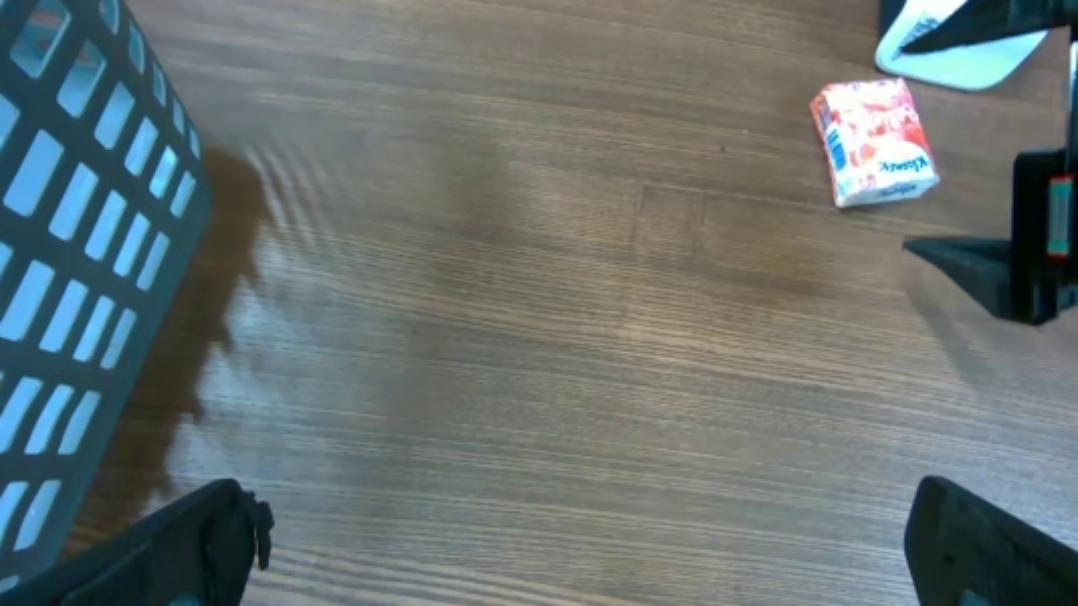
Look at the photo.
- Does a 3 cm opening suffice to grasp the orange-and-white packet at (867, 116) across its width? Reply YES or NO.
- NO
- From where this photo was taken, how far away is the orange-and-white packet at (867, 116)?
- It's roughly 38.1 cm from the lens.
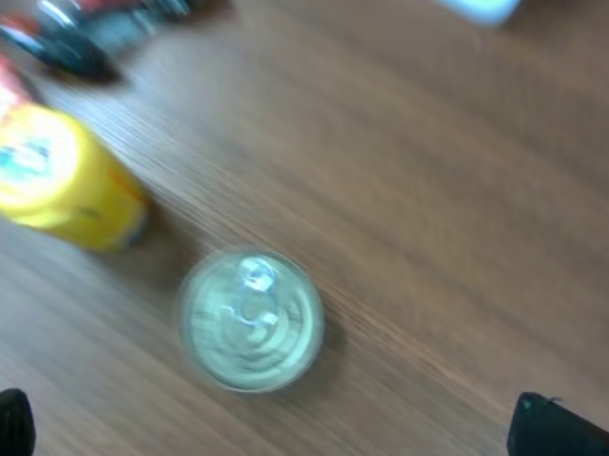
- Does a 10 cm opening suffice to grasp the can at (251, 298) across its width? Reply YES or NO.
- YES
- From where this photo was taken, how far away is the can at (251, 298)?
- It's roughly 26.7 cm from the lens.
